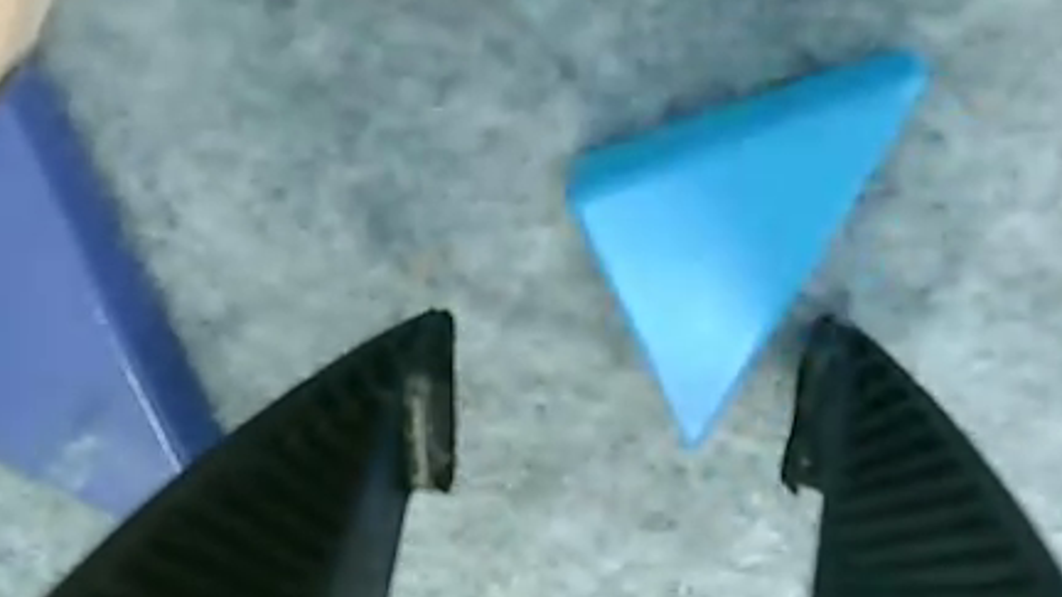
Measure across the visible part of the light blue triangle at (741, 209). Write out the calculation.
True size ≈ 2.2 cm
Edge pixels: (629, 138), (819, 260)
Size in pixels = √((819 − 629)² + (260 − 138)²) = 226 px
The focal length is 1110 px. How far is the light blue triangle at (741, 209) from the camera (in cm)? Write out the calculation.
Depth = focal length × true size ÷ size in pixels = 1110 × 2.2 ÷ 226 = 10.8 cm
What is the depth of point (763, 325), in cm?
11.0
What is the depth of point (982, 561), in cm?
8.6
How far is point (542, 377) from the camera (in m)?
0.127
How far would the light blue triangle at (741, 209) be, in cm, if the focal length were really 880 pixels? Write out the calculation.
Depth = focal length × true size ÷ size in pixels = 880 × 2.2 ÷ 226 = 8.6 cm
